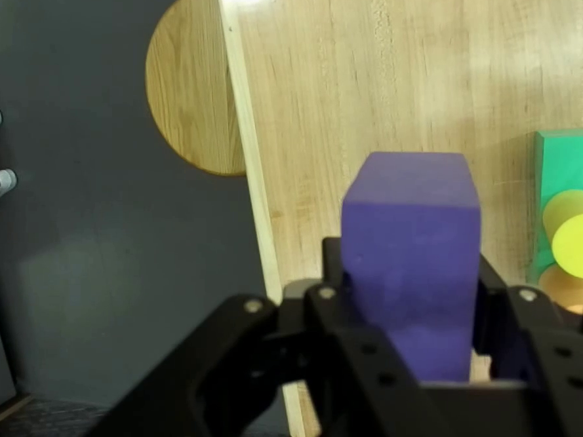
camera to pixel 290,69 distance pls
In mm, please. About 470mm.
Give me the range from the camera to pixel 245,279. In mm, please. About 1811mm.
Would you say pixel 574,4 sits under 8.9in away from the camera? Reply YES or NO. NO.
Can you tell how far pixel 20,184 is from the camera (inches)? About 85.8in.
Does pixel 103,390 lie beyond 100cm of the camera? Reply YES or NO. YES.
